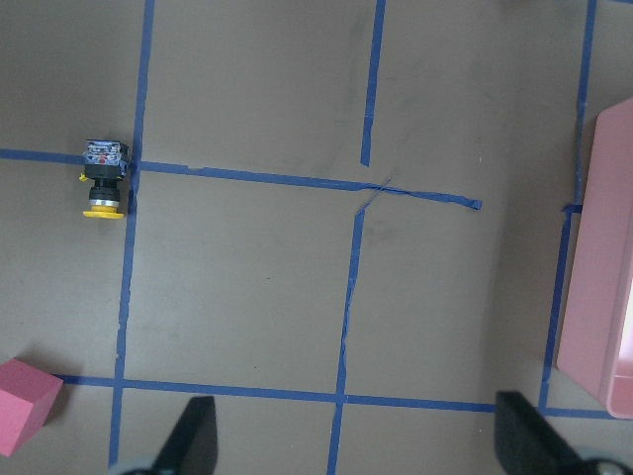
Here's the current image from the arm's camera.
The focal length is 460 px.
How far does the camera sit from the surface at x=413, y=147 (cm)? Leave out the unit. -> 50.3
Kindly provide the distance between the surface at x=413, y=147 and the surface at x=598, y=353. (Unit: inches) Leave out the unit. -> 11.0
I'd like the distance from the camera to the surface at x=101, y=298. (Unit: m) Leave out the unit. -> 0.494
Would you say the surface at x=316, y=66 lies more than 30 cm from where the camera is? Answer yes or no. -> Yes
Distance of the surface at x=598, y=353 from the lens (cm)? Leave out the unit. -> 45.2
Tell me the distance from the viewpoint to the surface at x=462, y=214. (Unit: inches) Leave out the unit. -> 20.1
